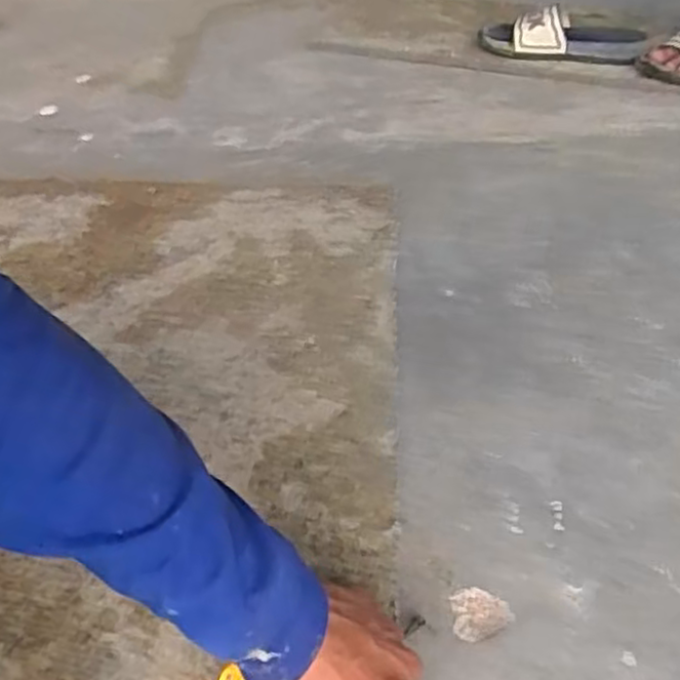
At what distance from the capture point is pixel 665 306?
75.0 cm

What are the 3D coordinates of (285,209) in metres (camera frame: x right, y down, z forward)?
(-0.067, -0.161, 0.872)

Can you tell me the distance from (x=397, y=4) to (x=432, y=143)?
576mm

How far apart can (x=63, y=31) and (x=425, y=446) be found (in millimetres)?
1167

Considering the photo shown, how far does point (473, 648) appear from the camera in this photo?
50.4 cm

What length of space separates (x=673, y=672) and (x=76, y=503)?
0.401 meters

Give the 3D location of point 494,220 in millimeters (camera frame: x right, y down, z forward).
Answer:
(191, -148, 865)

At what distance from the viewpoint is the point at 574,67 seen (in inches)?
44.48

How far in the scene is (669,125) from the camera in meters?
1.017

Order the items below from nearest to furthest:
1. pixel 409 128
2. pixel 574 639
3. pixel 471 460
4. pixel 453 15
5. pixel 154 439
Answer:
pixel 154 439 → pixel 574 639 → pixel 471 460 → pixel 409 128 → pixel 453 15

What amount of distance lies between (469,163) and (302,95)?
34.3 cm

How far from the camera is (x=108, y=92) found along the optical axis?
3.816ft

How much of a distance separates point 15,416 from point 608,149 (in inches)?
35.34

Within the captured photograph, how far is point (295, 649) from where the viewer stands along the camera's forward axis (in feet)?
1.204

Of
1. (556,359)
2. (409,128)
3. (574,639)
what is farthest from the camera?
(409,128)

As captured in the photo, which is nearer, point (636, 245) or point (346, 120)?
point (636, 245)

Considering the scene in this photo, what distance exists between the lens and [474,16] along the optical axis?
53.33 inches

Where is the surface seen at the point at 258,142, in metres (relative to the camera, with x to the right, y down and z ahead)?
(-0.120, -0.294, 1.043)

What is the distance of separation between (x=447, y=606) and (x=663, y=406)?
27.7 centimetres

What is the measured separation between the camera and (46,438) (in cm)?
31.3

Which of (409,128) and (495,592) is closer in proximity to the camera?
(495,592)

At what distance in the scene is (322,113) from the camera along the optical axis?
1104 mm

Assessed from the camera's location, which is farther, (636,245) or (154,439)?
(636,245)
